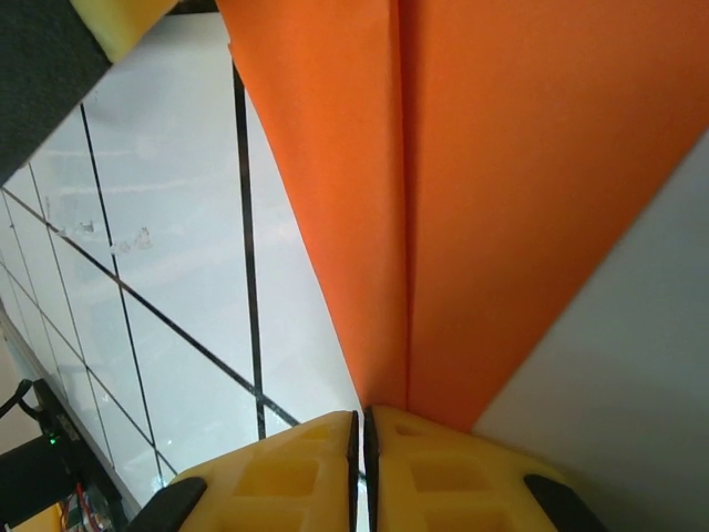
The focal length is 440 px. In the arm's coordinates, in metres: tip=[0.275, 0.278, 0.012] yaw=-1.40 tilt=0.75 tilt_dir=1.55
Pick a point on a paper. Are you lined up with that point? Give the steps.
Paper: at (465, 166)
Going straight down, the gripper lands at: (376, 422)
Offset right in the picture ≈ 0.020 m
Offset up in the picture ≈ 0.056 m
Picture right, in the arm's axes = (cos(yaw), sin(yaw)) = (cos(-1.40), sin(-1.40)) = (0.170, -0.985)
Picture up, in the arm's axes = (-sin(yaw), cos(yaw)) = (0.985, 0.170)
Move = offset right * picture right + offset up * picture up = 0.020 * (0.170, -0.985) + 0.056 * (0.985, 0.170) = (0.059, -0.010) m
New position = tip + move = (0.275, 0.278) + (0.059, -0.010) = (0.334, 0.268) m
Length of the move = sqrt(0.059^2 + (-0.010)^2) = 0.060 m
Lined up (within 0.02 m)? 0.060 >= 0.02, so no
